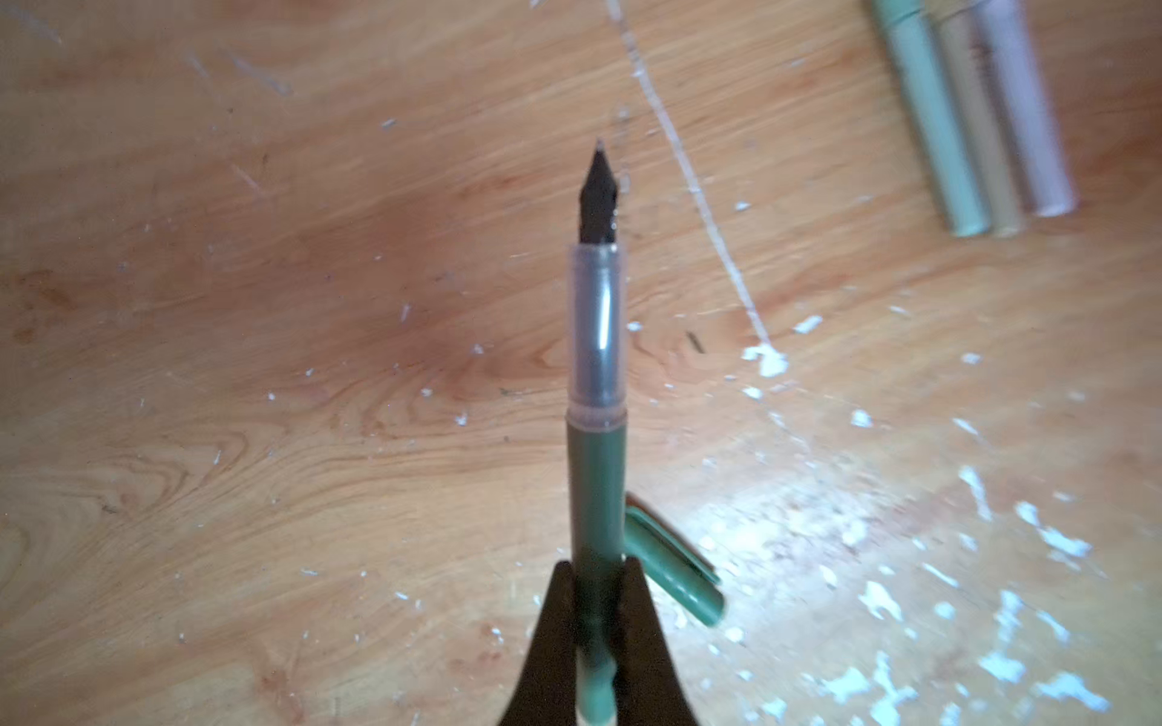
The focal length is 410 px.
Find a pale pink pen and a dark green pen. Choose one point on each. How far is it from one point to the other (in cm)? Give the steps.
Pale pink pen: at (1055, 179), depth ≈ 15.8 cm
Dark green pen: at (595, 417), depth ≈ 7.3 cm
Offset in the image plane ≈ 19.4 cm
Depth offset = 15.8 - 7.3 = 8.5 cm
Distance = √(offset in the image plane² + depth offset²) = √(19.4² + 8.5²) = 21.2 cm
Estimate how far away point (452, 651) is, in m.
0.173
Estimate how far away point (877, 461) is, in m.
0.170
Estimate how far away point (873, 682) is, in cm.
17.4
